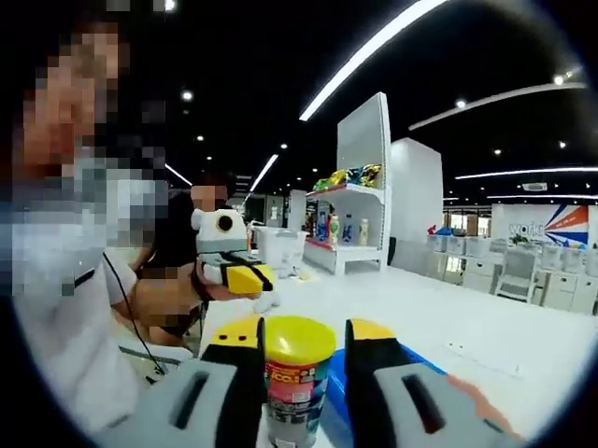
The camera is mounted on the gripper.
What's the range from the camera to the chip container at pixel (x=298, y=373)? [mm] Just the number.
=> 117
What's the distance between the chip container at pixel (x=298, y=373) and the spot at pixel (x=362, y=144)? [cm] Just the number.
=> 160.0
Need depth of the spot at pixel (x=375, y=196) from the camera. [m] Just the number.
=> 1.203
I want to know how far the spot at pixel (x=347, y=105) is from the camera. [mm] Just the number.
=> 2595
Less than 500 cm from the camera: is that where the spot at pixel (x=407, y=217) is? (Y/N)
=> Y
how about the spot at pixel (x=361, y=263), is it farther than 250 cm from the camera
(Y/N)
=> N
